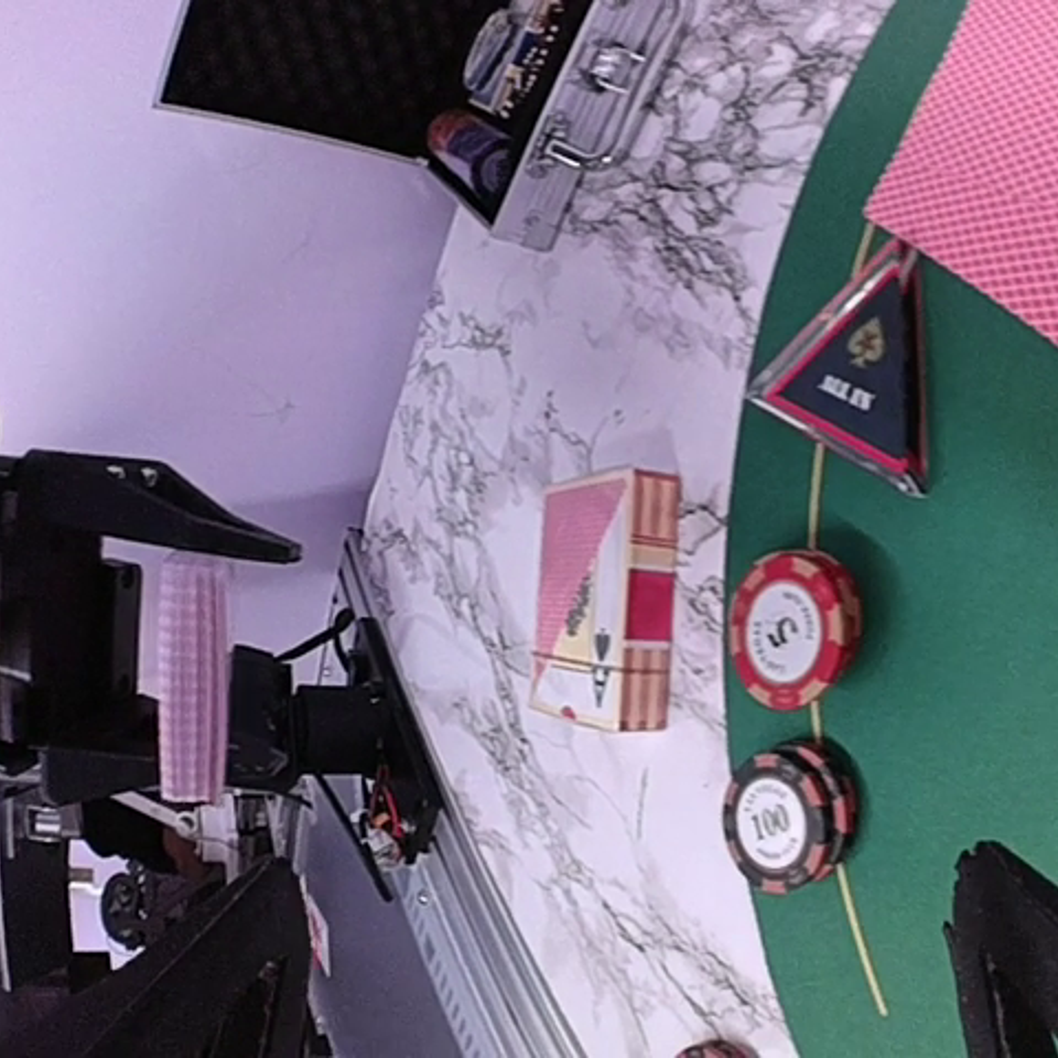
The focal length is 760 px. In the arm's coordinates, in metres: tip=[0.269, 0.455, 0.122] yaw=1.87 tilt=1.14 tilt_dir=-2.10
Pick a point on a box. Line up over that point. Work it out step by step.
Box: at (602, 651)
Where the gripper would land: (1004, 817)
Gap right in the image ≈ -0.134 m
Gap up in the image ≈ 0.053 m
Image right, in the arm's axes = (cos(yaw), sin(yaw)) = (cos(1.87), sin(1.87)) = (-0.295, 0.956)
Image up, in the arm's axes = (-sin(yaw), cos(yaw)) = (-0.956, -0.295)
Move = gap right × image right + gap up × image up = -0.134 × (-0.295, 0.956) + 0.053 × (-0.956, -0.295) = (-0.011, -0.144) m
New position = tip + move = (0.269, 0.455) + (-0.011, -0.144) = (0.258, 0.311) m
Length of the move = √((-0.011)² + (-0.144)²) = 0.144 m
Lined up to begin with (within 0.02 m)? 0.144 ≥ 0.02, so no
